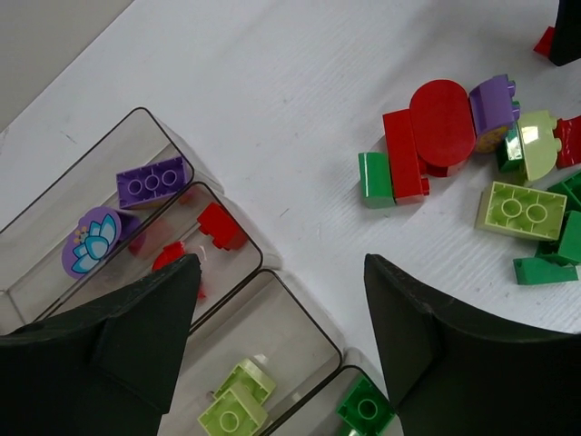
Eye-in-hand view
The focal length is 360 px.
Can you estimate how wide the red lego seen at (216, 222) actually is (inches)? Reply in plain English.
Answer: Edge to edge, the red lego seen at (216, 222) spans 0.8 in.
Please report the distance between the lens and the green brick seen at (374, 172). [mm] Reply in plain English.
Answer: Measured from the camera, the green brick seen at (374, 172) is 242 mm away.
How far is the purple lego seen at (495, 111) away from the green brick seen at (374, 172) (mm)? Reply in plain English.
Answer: Measured point to point, the purple lego seen at (495, 111) and the green brick seen at (374, 172) are 82 mm apart.
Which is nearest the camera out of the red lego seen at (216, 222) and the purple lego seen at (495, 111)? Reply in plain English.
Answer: Of the red lego seen at (216, 222) and the purple lego seen at (495, 111), the one in front from the camera's view is the purple lego.
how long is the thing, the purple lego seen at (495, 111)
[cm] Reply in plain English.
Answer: From one end to the other, the purple lego seen at (495, 111) is roughly 4.5 cm.
